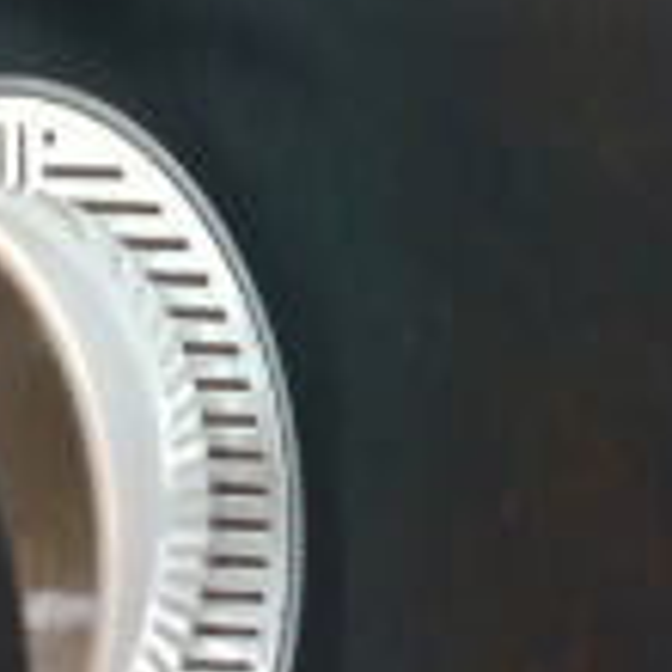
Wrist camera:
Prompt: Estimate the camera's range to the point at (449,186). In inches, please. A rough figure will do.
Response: 15 inches, roughly.

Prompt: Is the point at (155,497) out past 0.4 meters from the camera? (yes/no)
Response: No.

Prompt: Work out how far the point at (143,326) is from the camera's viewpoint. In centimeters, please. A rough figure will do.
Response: It's about 35 centimeters away.

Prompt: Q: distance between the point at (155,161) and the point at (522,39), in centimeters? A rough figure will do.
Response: About 10 centimeters.

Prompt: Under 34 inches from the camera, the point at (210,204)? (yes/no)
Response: Yes.

